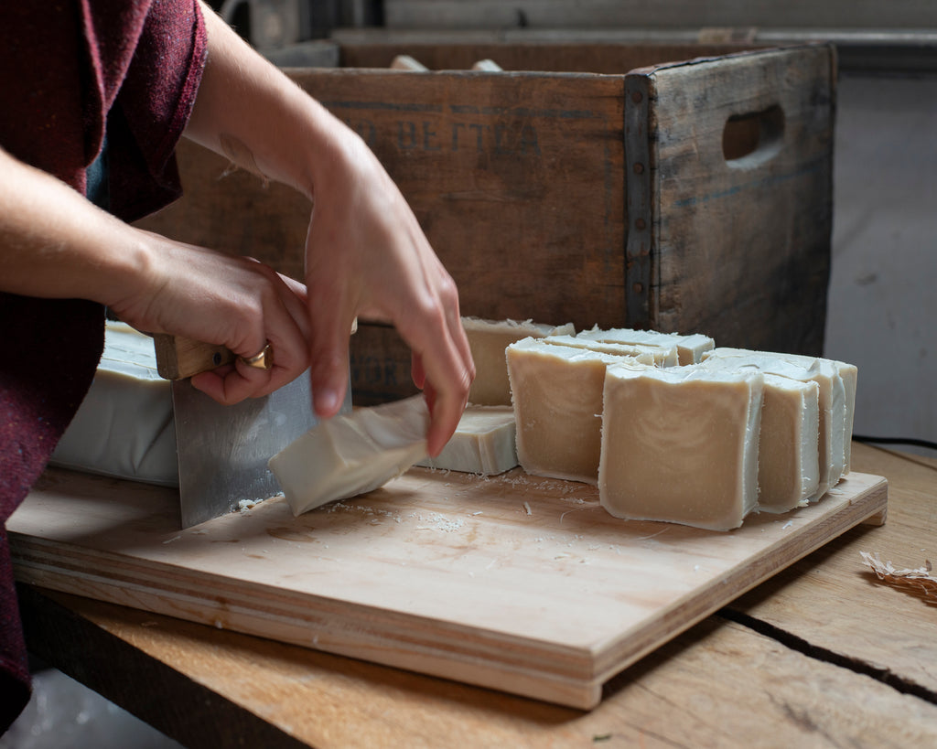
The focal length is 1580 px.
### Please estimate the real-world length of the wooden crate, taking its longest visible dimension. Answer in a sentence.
In the real world, the longest dimension of the wooden crate is about 44.4 centimeters.

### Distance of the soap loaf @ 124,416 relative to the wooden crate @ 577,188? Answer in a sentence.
The vector from the wooden crate @ 577,188 to the soap loaf @ 124,416 has a length of 33.0 centimeters.

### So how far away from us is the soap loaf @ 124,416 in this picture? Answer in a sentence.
The soap loaf @ 124,416 sits 93.5 centimeters from the camera.

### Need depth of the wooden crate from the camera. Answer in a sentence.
The depth at the wooden crate is 104.1 centimeters.

